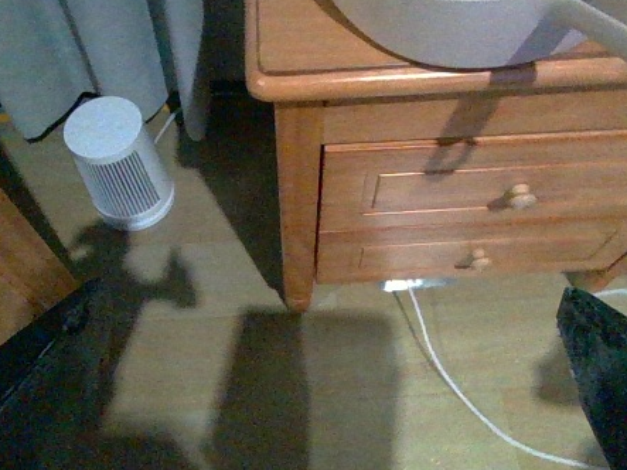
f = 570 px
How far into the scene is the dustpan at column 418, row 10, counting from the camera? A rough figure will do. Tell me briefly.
The camera is 331 millimetres from the dustpan at column 418, row 10.
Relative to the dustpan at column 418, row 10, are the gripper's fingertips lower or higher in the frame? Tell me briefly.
The gripper's fingertips are lower in the frame.
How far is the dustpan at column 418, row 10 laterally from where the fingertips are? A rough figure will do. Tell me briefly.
Roughly 71 millimetres to the right.
